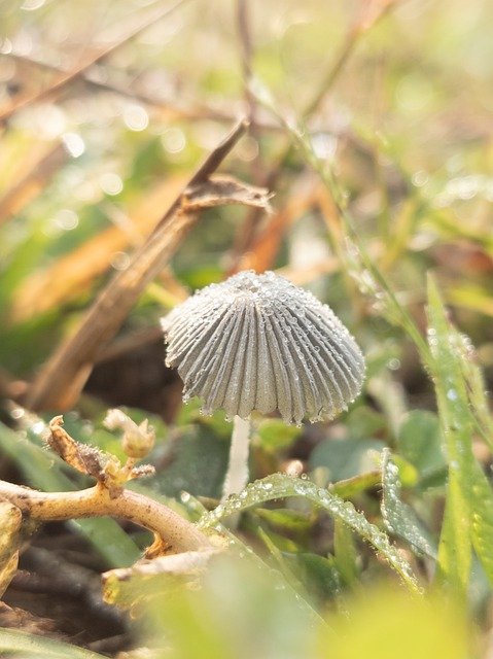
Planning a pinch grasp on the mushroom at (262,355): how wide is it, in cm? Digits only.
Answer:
1.9
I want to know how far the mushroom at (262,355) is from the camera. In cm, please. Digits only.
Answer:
11.1
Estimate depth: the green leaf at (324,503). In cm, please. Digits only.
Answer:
10.7
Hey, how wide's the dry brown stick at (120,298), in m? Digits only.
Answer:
0.003
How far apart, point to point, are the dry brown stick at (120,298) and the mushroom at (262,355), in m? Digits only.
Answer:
0.028
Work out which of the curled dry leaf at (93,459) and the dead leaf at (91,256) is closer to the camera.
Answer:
curled dry leaf
